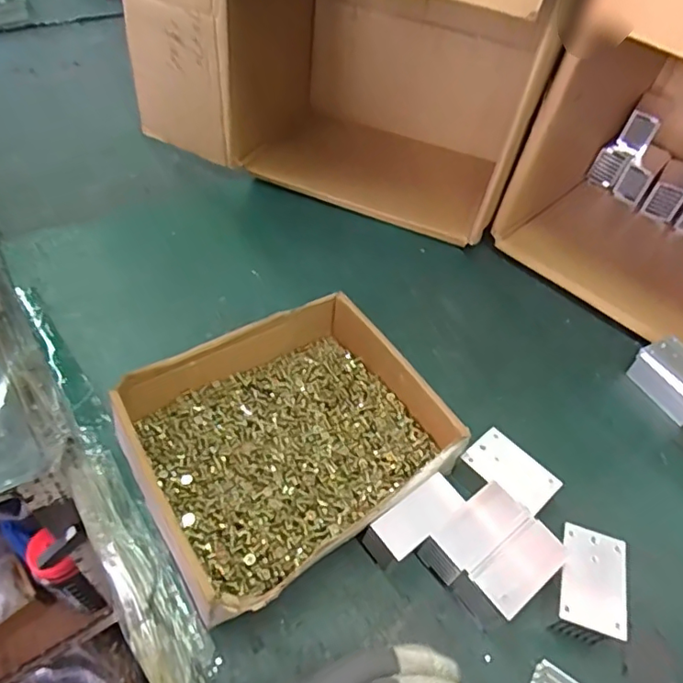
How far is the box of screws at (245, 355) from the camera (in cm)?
42.0
